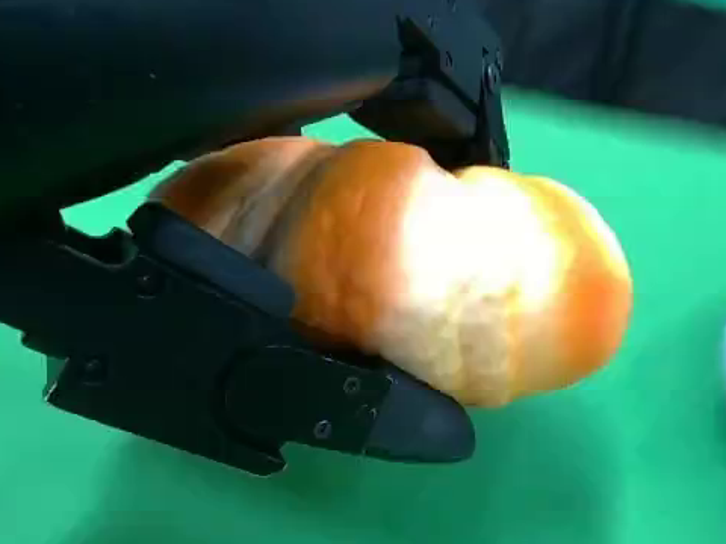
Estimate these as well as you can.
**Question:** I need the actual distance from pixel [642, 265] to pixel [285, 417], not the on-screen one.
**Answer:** 216 mm

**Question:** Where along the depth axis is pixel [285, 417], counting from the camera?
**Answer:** 93 mm

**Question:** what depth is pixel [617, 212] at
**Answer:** 307 mm

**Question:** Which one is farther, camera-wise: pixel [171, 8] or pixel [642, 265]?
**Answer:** Pixel [642, 265]

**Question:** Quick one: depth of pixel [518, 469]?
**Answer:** 162 mm

